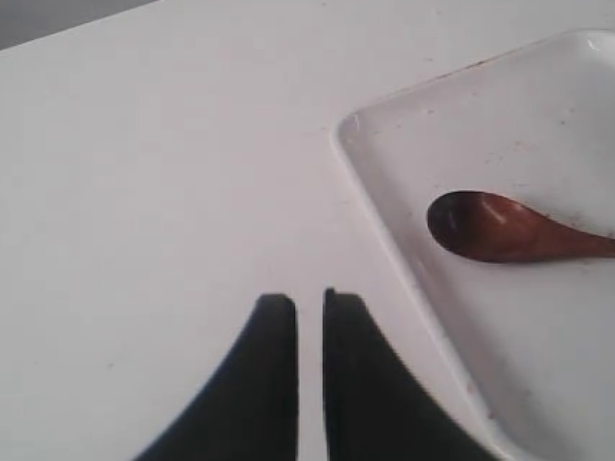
i need the depth for the point at (225, 51)
[1] 417 mm
[2] 591 mm
[2] 591 mm
Estimate the true distance between the point at (160, 418) and the point at (225, 51).
[1] 327 mm
[2] 178 mm
[1] 327 mm
So how far away from us is the point at (205, 310) in this picture?
[1] 226 mm
[2] 756 mm
[3] 413 mm
[3] 413 mm
Quick one: the point at (357, 173) or the point at (160, 418), which is farther out from the camera?
[1] the point at (357, 173)
[2] the point at (160, 418)
[1] the point at (357, 173)
the depth at the point at (29, 370)?
[1] 194 mm
[2] 414 mm
[3] 283 mm
[2] 414 mm
distance from camera to the point at (231, 297)?
[1] 199 mm
[2] 869 mm
[3] 416 mm
[3] 416 mm
